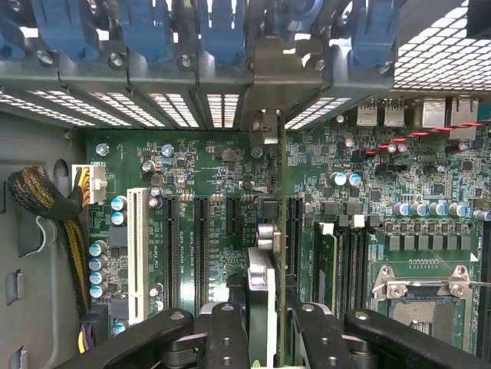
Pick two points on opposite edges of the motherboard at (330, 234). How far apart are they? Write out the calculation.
Physical size ≈ 27.2 cm
Endpoints: (90, 226), (481, 240)
Apparent size = √((481 - 90)² + (240 - 226)²) = 391 px
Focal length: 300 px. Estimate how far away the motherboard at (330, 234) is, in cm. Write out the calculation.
Distance from the camera = focal length × physical size / apparent size = 300 × 27.2 / 391 = 20.9 cm
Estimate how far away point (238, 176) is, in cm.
20.1
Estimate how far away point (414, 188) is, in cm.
21.0
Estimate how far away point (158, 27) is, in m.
0.077
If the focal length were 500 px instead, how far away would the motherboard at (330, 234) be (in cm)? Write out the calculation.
Distance from the camera = focal length × physical size / apparent size = 500 × 27.2 / 391 = 34.8 cm
